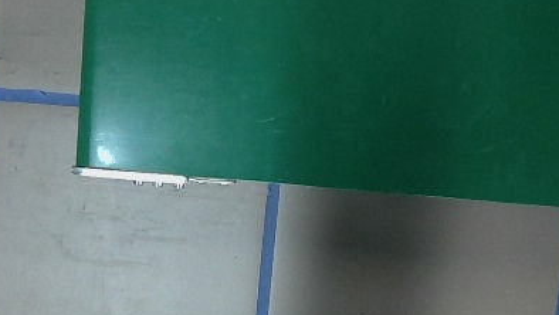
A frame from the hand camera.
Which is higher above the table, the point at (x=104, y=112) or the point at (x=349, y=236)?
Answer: the point at (x=104, y=112)
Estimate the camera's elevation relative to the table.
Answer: about 523 mm
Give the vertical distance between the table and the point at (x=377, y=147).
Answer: about 75 mm
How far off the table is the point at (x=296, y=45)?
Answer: about 74 mm
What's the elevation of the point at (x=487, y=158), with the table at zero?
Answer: about 75 mm
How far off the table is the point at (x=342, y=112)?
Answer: about 74 mm
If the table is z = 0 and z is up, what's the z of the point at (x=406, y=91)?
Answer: about 74 mm
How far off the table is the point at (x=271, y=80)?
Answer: about 74 mm
